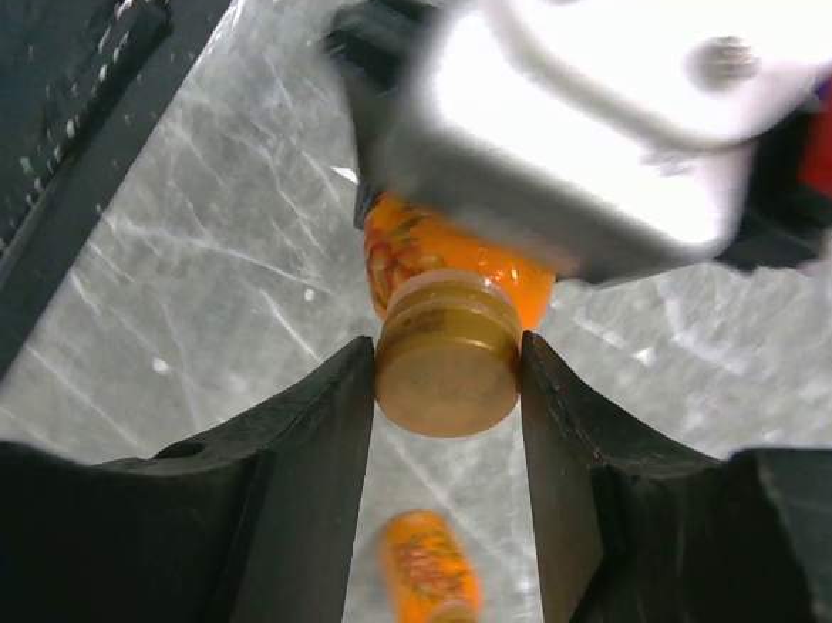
| the orange bottle near (x=428, y=573) forward separation from fingertips along the approach axis | 0.008 m. |
| the orange bottle near (x=428, y=573) left-right offset from the gripper axis | 0.020 m left. |
